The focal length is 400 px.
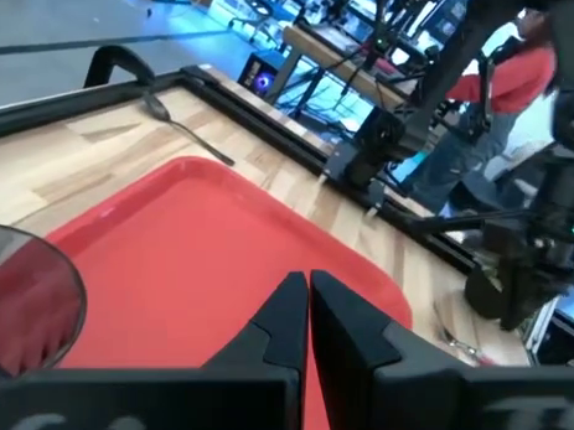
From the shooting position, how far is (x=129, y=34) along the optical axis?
3.31 m

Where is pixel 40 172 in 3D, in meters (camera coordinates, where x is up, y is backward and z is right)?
(0.043, -0.393, -0.249)

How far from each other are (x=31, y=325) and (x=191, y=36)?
4315mm

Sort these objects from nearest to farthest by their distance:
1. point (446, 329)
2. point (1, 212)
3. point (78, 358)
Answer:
1. point (78, 358)
2. point (1, 212)
3. point (446, 329)

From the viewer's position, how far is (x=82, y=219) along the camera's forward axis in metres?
0.35

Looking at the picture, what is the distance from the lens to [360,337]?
0.224 feet

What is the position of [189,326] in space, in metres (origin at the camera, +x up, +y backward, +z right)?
(-0.099, -0.353, -0.087)

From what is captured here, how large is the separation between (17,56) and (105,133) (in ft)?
7.50

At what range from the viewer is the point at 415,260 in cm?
68.7

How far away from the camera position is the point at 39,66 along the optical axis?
224.1cm

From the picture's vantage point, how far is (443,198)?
2.52 metres

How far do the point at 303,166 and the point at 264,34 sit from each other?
452.3 cm

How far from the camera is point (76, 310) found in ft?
0.65

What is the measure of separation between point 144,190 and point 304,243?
0.729 feet

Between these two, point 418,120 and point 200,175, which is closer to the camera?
point 200,175

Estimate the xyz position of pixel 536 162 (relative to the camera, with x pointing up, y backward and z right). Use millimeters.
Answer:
(330, -2604, 1580)

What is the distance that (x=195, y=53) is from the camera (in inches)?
143.45

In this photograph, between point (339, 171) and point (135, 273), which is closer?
point (135, 273)

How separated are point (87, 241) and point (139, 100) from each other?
32.7 cm

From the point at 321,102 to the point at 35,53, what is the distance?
1958mm

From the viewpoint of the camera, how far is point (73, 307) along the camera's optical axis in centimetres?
20.1

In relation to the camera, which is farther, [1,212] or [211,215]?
[211,215]

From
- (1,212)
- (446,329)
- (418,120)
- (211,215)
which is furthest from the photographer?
(418,120)
